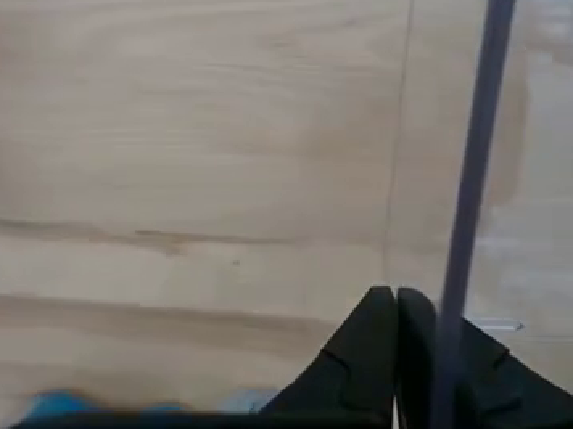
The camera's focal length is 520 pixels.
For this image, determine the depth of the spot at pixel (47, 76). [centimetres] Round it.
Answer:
30
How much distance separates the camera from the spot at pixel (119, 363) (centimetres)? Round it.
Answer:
33
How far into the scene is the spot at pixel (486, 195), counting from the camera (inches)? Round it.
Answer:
10
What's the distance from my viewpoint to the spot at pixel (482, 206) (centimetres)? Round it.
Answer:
27
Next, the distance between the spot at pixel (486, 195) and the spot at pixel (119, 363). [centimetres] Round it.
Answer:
24
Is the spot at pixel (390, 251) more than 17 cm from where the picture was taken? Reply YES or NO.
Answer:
YES
